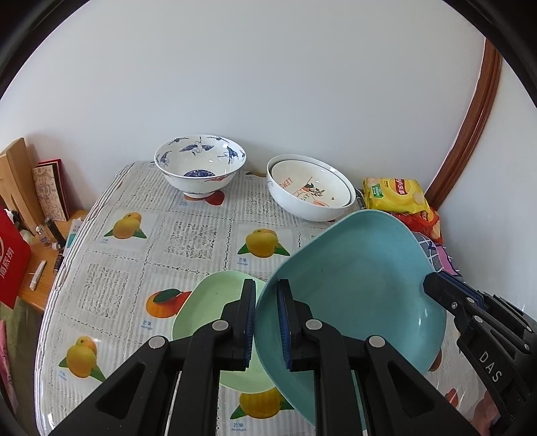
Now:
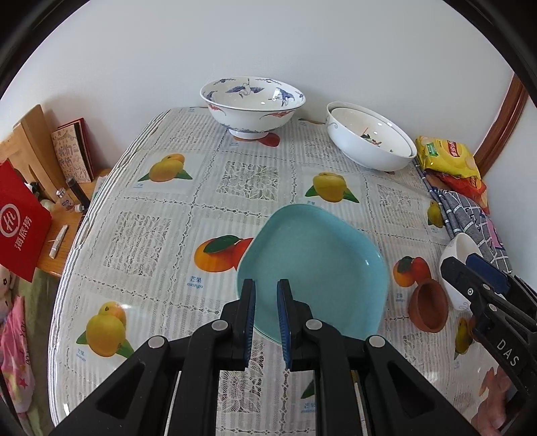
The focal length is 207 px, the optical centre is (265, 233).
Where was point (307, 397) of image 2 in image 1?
[236, 419]
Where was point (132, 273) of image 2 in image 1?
[100, 315]
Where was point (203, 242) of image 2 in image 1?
[153, 294]
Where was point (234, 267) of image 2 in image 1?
[175, 315]
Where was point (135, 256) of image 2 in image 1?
[102, 301]
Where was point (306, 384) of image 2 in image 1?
[234, 408]
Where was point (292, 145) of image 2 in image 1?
[234, 202]
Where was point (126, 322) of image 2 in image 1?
[97, 352]
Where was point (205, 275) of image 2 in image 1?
[154, 320]
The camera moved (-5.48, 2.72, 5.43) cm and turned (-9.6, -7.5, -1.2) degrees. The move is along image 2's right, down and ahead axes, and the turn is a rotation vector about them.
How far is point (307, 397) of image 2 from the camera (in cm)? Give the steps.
Same point in image 1: (236, 419)
Lens distortion: too large to triangulate
Estimated depth ≈ 14.8 cm
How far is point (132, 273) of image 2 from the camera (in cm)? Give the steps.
Same point in image 1: (100, 315)
Lens distortion: too large to triangulate
Estimated depth ≈ 19.2 cm
